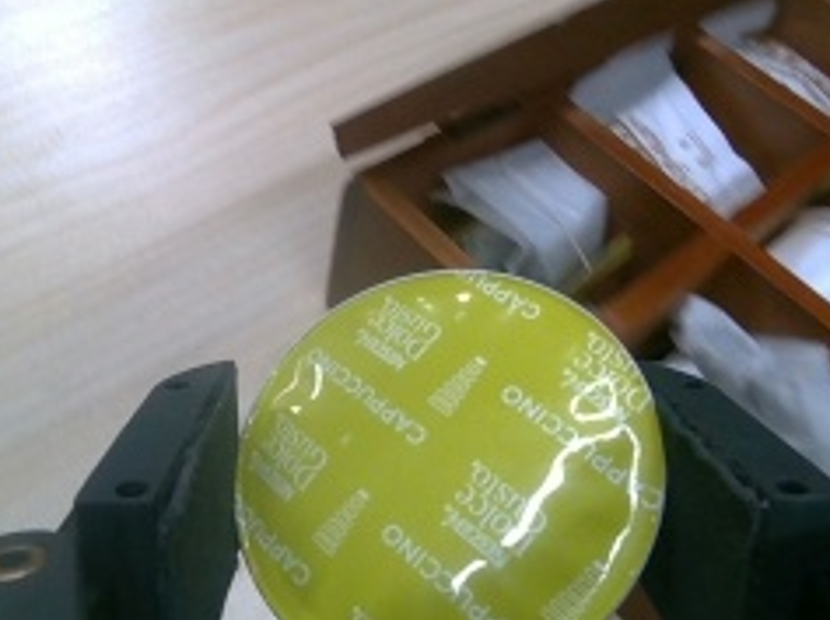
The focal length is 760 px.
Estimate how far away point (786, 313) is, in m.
0.177
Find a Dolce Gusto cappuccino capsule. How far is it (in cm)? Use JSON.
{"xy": [450, 492], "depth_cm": 7.9}
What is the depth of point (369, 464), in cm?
8.2
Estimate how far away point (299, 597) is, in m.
0.081
